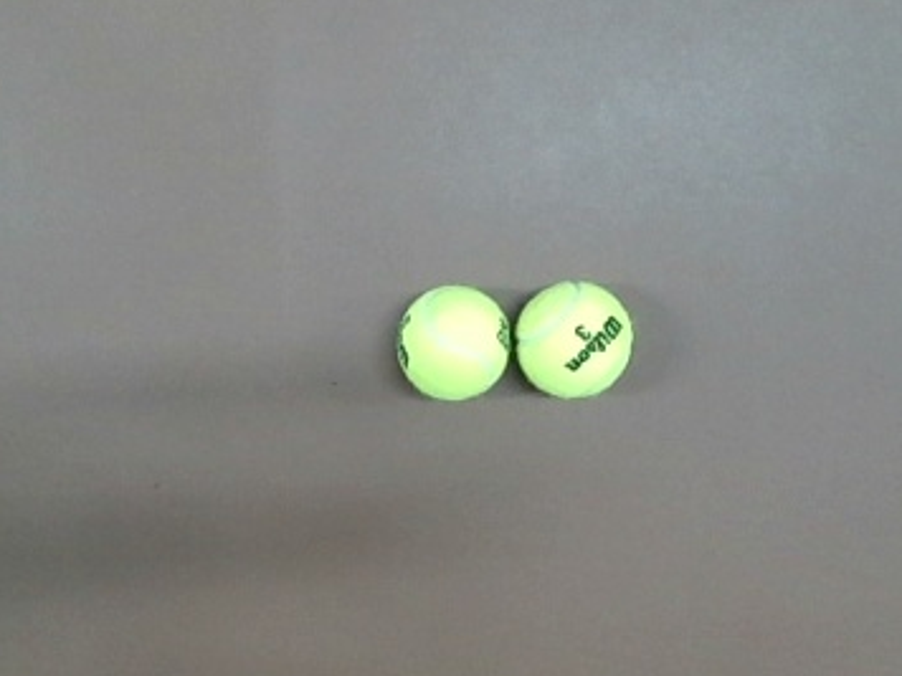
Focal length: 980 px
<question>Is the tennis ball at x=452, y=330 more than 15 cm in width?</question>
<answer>no</answer>
